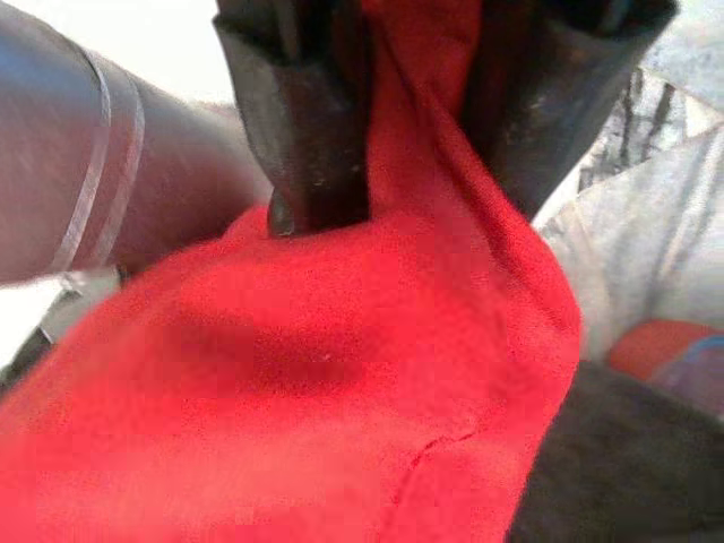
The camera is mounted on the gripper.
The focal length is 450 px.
**Which has the larger distance to the camera, the spot at pixel column 566, row 247 or the spot at pixel column 532, row 141?**
Comparing the spot at pixel column 566, row 247 with the spot at pixel column 532, row 141, the object at greater depth is the spot at pixel column 566, row 247.

**Order the spot at pixel column 673, row 313 and the spot at pixel column 191, row 59 by distance to the camera: which is closest?**
Comparing the spot at pixel column 673, row 313 and the spot at pixel column 191, row 59, the smaller distance from the camera belongs to the spot at pixel column 191, row 59.

**I want to know how far the spot at pixel column 622, row 303 is from the camera.**
The depth of the spot at pixel column 622, row 303 is 743 millimetres.

**Tell me how far into the scene the spot at pixel column 625, row 310 sits, measured from the camera.**
The distance from the camera to the spot at pixel column 625, row 310 is 746 millimetres.

**From this vantage point, how far off is the spot at pixel column 674, row 278?**
The spot at pixel column 674, row 278 is at a depth of 742 millimetres.

**need distance the spot at pixel column 673, row 313 to the spot at pixel column 566, row 247**
The 3D distance between the spot at pixel column 673, row 313 and the spot at pixel column 566, row 247 comes to 238 millimetres.

